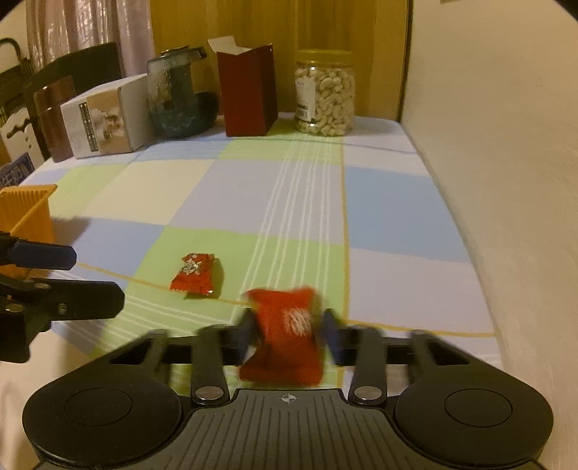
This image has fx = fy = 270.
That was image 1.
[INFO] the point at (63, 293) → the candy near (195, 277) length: 0.105 m
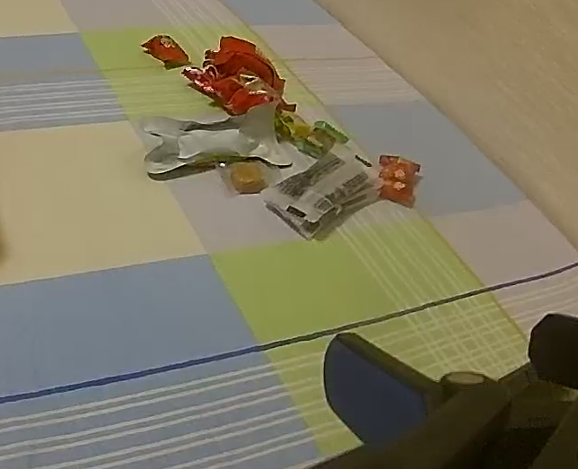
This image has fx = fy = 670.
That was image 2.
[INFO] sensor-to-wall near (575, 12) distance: 0.480 m
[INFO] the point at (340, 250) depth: 0.449 m
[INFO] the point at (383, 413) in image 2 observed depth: 0.119 m
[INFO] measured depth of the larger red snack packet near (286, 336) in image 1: 0.127 m
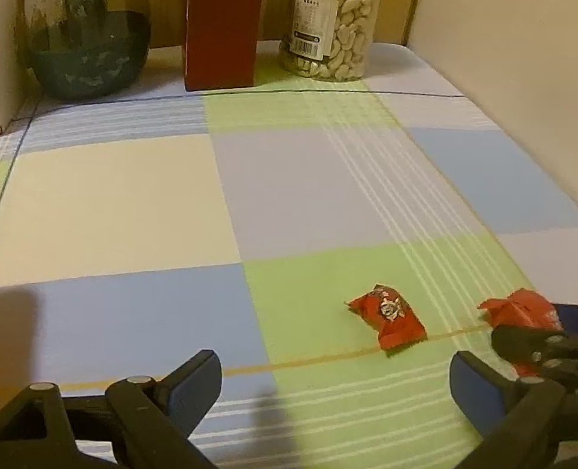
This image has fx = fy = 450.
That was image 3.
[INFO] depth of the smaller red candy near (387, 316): 0.217 m
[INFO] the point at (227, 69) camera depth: 0.405 m
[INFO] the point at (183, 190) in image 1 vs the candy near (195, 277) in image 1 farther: The point at (183, 190) in image 1
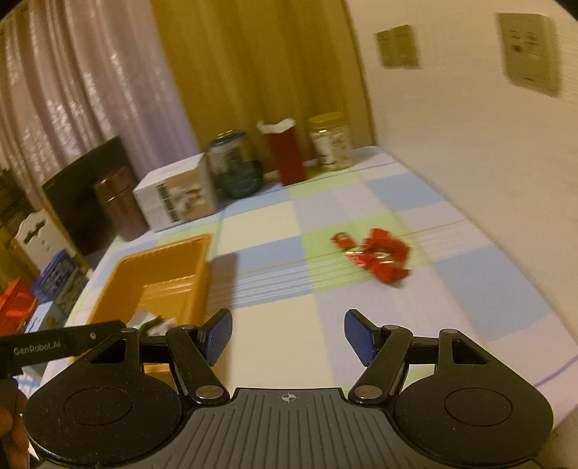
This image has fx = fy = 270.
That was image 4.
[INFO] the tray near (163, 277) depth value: 0.486 m
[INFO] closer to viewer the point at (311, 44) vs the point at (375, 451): The point at (375, 451)
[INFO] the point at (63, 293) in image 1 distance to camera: 0.086 m
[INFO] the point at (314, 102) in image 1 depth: 0.363 m
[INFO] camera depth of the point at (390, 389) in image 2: 0.118 m
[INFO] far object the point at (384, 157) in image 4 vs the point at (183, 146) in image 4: The point at (183, 146) in image 4
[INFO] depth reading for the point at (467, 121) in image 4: 0.314 m
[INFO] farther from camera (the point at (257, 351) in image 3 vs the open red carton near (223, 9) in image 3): The open red carton near (223, 9) in image 3
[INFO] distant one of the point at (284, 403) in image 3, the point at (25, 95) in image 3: The point at (25, 95) in image 3
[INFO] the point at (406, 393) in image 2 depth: 0.113 m
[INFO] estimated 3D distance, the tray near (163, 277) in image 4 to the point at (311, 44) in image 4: 0.686 m
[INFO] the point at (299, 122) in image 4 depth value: 0.703 m
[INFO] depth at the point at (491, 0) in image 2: 0.548 m
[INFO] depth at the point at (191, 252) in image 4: 0.467 m
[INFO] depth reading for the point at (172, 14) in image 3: 0.463 m
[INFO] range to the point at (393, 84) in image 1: 0.416 m
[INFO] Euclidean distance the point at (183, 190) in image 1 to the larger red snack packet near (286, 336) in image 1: 0.239 m
